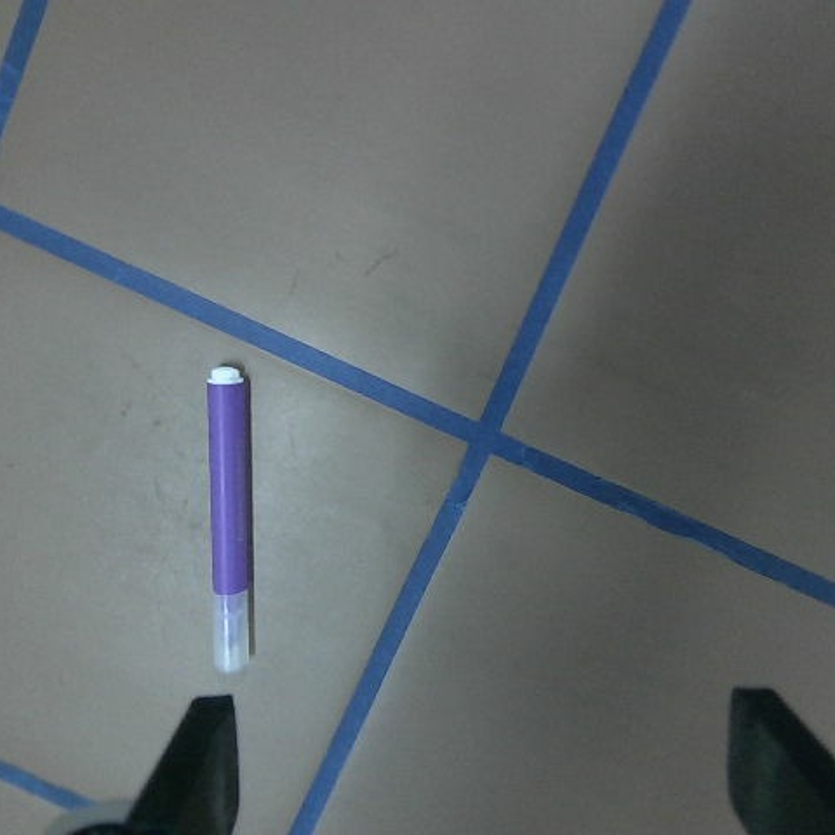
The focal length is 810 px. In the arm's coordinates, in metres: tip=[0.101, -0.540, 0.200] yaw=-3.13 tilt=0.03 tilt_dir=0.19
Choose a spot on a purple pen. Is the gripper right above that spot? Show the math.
Purple pen: at (227, 387)
Going straight down, the gripper lands at: (457, 498)
Offset right in the image ≈ -0.095 m
Offset up in the image ≈ 0.053 m
Image right, in the arm's axes = (cos(yaw), sin(yaw)) = (cos(-3.13), sin(-3.13)) = (-1.000, -0.012)
Image up, in the arm's axes = (-sin(yaw), cos(yaw)) = (0.012, -1.000)
Move = offset right · image right + offset up · image up = -0.095 · (-1.000, -0.012) + 0.053 · (0.012, -1.000) = (0.096, -0.052) m
Goal = tip + move = (0.101, -0.540) + (0.096, -0.052) = (0.197, -0.592) m
Length of the move = √(0.096² + (-0.052)²) = 0.109 m
Lined up (within 0.02 m)? 0.109 ≥ 0.02, so no
